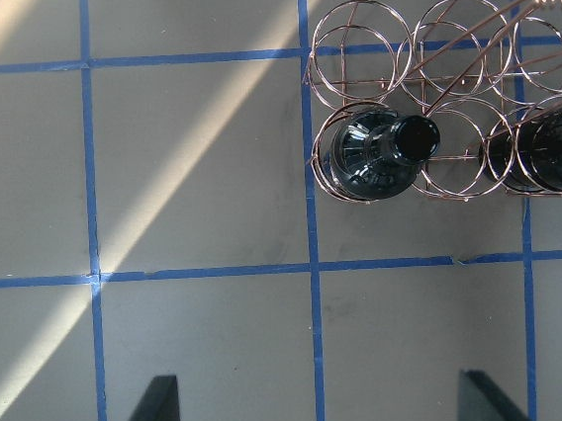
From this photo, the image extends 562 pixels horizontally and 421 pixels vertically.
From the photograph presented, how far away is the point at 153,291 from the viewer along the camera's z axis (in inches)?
20.14

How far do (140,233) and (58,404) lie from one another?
0.21 m

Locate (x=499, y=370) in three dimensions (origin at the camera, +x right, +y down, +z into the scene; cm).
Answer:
(24.5, 17.9, 50.9)

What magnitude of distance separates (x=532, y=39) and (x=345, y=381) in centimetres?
43.5

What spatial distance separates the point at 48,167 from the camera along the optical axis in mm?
510

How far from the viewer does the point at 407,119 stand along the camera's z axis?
0.25 m

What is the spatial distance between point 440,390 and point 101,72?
519 mm

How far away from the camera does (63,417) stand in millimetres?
515

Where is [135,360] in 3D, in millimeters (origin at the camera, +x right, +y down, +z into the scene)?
(-163, 168, 513)

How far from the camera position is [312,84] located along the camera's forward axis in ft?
1.65

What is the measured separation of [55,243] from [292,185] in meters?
0.27

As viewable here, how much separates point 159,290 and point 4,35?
13.11 inches

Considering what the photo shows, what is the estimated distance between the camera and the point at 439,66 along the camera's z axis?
1.653 ft

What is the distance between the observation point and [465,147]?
0.50 metres

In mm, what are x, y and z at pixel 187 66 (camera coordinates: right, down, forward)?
(-104, -160, 507)

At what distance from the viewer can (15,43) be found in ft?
1.67

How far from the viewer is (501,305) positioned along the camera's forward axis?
50.8 centimetres

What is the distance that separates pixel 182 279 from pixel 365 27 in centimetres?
33.3
